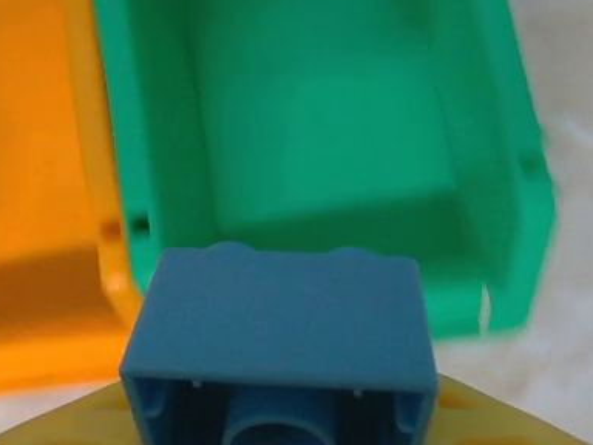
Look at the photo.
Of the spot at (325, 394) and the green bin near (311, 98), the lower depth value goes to the spot at (325, 394).
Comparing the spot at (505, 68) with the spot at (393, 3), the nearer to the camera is the spot at (505, 68).
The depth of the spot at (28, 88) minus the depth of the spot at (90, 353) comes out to 4.1cm.
